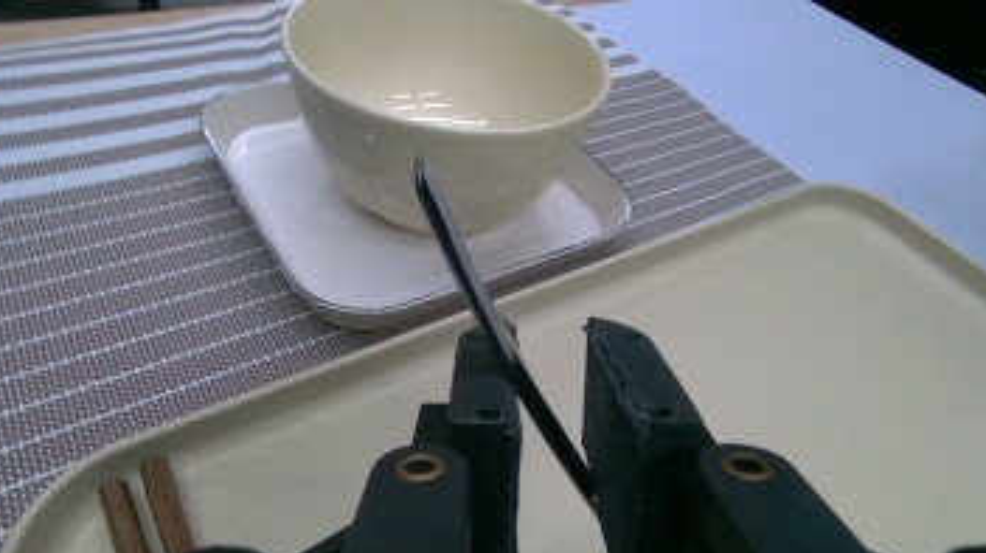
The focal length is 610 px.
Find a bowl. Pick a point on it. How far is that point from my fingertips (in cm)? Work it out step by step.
Where the fingertips would meet: pixel (542, 371), depth ≈ 11.2 cm
Bowl: pixel (462, 82), depth ≈ 27.3 cm
Ahead = object depth − fingertip depth = 27.3 − 11.2 = 16.1 cm
Right of the fingertips ≈ -2.1 cm
Down from the fingertips ≈ -12.1 cm
Straight-line distance = √(ahead² + right² + down²) = √(16.1² + (-2.1)² + (-12.1)²) = 20.2 cm
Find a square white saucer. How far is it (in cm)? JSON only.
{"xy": [363, 268], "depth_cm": 23.0}
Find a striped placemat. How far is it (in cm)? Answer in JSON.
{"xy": [99, 310], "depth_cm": 20.2}
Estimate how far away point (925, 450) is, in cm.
21.6
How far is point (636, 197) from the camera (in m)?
0.30
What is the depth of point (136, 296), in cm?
20.8
